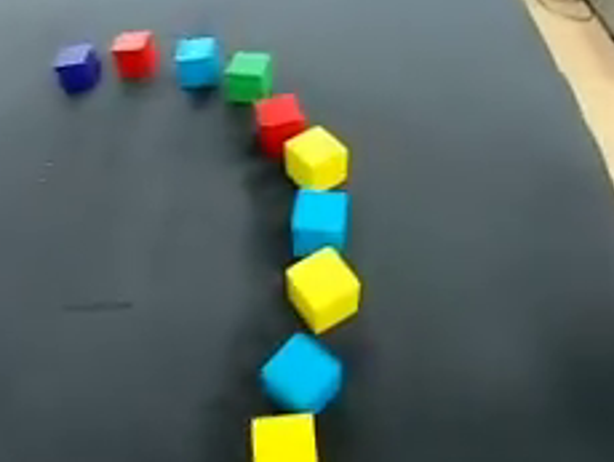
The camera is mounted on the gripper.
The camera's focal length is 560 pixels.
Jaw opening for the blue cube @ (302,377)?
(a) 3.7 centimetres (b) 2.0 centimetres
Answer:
a
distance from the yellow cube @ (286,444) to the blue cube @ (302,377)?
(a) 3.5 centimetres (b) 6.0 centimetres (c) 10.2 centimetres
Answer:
a
